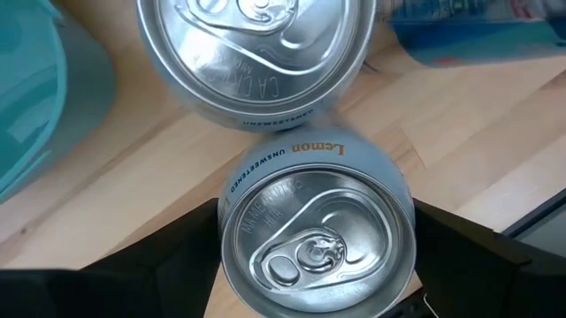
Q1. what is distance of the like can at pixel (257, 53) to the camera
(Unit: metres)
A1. 0.080

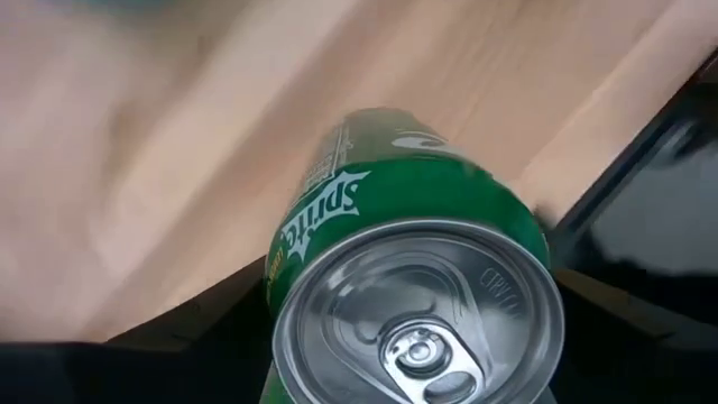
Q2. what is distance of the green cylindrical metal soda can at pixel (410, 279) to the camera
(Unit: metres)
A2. 0.068

